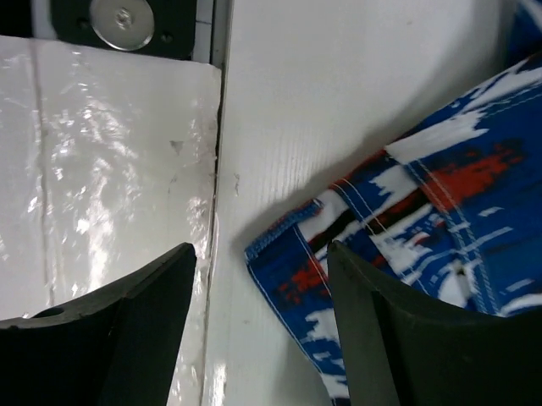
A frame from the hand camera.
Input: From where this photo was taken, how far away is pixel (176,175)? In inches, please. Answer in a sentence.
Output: Pixel (176,175) sits about 7.9in away.
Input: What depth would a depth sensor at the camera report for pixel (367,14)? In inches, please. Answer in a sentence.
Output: The camera is 8.1in from pixel (367,14).
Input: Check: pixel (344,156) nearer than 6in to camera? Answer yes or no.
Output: no
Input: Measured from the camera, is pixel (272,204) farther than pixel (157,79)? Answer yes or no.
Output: yes
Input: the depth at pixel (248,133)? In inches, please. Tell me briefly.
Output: Somewhere near 8.1in.
